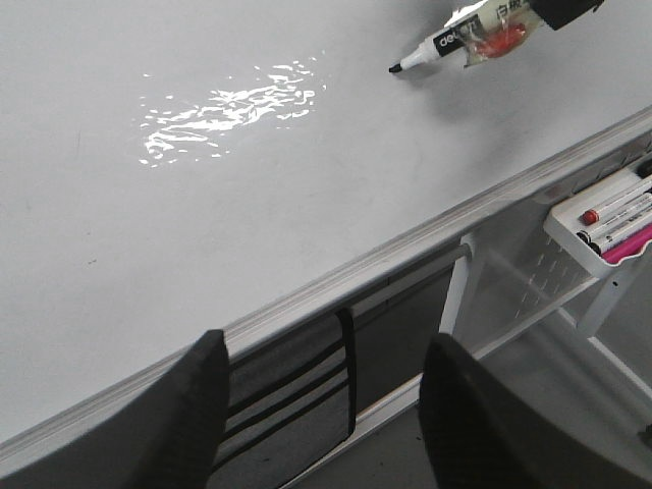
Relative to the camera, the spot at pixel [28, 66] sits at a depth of 24.1 centimeters.
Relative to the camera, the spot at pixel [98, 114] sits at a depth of 25.5 centimeters.
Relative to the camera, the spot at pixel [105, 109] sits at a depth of 25.6 centimeters.
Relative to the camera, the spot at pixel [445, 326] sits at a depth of 59.1 centimeters.
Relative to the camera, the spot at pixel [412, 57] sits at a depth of 31.3 centimeters.
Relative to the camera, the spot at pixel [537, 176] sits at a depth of 37.2 centimeters.
